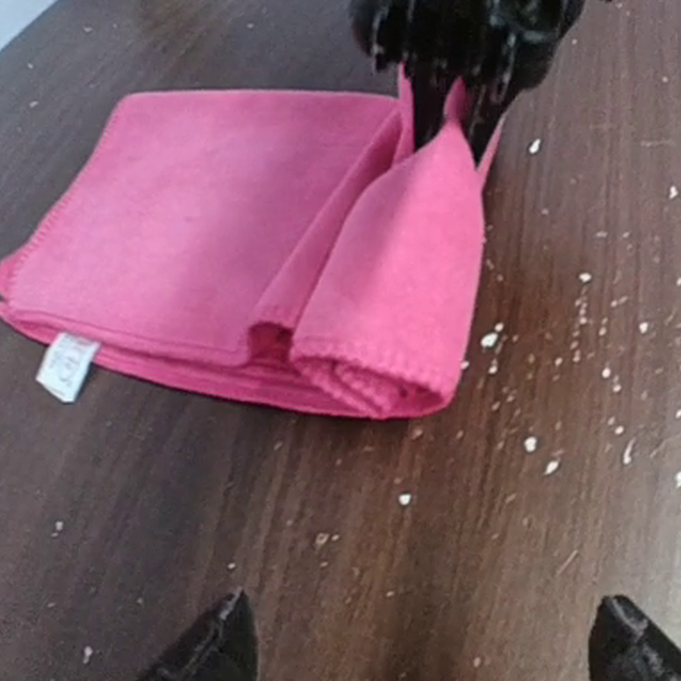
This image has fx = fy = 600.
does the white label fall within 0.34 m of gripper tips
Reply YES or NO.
YES
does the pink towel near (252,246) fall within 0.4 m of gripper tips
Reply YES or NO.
YES
